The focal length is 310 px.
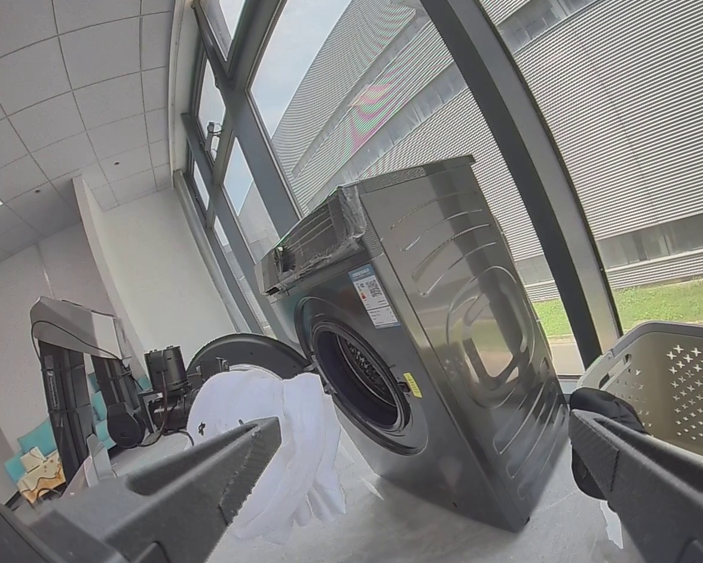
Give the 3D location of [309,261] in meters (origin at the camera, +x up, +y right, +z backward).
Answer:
(0.037, -0.080, -0.604)

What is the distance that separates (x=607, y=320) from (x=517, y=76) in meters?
0.654

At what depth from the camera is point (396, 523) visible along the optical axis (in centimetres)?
77.7

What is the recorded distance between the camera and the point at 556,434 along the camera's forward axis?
0.667 meters

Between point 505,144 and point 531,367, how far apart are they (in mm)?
528

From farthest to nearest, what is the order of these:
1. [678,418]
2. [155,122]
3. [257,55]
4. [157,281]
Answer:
[157,281] → [155,122] → [257,55] → [678,418]

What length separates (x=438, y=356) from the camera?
508 mm

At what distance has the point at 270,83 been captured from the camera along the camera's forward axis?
162.9cm

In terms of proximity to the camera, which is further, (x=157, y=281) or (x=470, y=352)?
(x=157, y=281)

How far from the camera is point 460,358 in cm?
53.2

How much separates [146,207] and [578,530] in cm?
544.2

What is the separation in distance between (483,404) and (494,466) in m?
0.139

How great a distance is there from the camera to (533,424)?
61.5 cm

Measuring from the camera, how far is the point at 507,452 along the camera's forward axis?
0.553 metres

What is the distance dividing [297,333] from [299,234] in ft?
1.184

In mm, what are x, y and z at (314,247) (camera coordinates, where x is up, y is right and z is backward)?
(62, -69, -577)

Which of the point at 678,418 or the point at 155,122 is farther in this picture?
the point at 155,122

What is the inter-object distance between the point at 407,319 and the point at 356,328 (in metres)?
0.142

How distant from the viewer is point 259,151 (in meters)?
1.904

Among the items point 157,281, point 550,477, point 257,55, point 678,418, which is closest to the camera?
point 678,418

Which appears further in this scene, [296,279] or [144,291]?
[144,291]

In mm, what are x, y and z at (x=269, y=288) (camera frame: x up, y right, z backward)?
(-21, -230, -889)

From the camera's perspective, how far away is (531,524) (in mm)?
534
